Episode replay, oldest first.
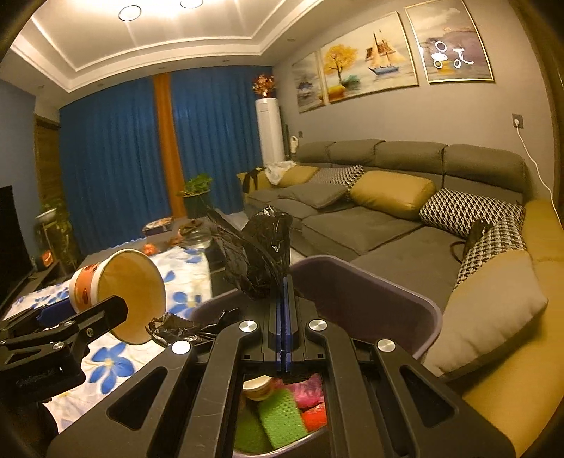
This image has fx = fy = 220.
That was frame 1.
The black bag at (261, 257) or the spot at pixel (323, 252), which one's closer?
The black bag at (261, 257).
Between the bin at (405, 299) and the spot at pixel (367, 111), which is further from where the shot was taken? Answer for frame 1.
The spot at pixel (367, 111).
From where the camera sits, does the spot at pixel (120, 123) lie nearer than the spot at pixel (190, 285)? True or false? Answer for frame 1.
False.
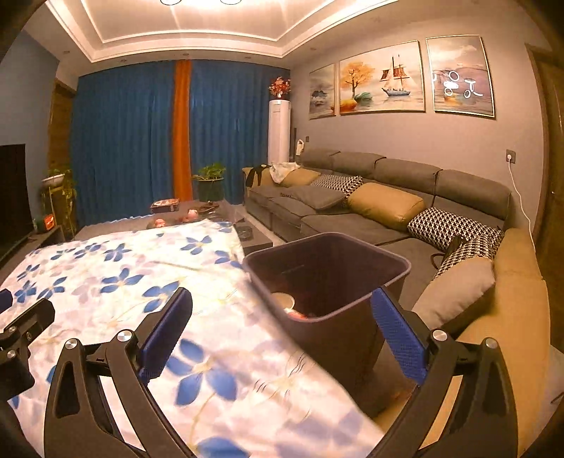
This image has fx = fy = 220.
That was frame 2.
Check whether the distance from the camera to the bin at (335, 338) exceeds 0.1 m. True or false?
True.
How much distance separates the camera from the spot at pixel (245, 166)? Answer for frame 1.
3.25 m.
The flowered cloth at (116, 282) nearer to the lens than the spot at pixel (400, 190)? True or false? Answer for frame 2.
True.
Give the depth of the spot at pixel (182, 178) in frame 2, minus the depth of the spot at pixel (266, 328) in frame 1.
2.86 m.
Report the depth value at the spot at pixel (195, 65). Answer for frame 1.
2.39 m.
